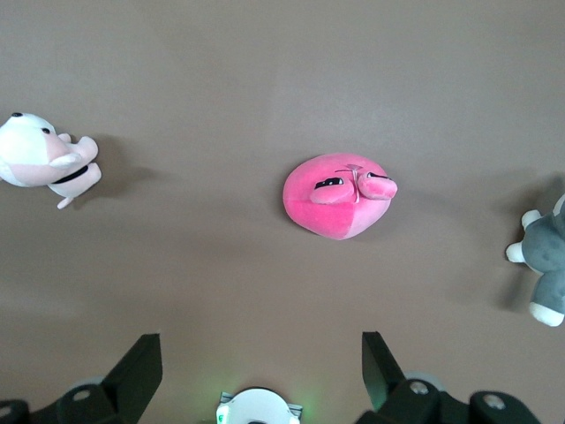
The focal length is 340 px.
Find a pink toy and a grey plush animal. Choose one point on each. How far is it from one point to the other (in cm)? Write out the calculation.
Pink toy: pixel (338, 193), depth ≈ 50.6 cm
Grey plush animal: pixel (540, 249), depth ≈ 62.7 cm
Offset across the image ≈ 40.7 cm
Depth offset = 62.7 − 50.6 = 12.1 cm
Distance = √(offset across the image² + depth offset²) = √(40.7² + 12.1²) = 42.5 cm
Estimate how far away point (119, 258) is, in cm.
71.2
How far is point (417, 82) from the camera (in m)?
0.640
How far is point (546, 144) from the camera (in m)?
0.656
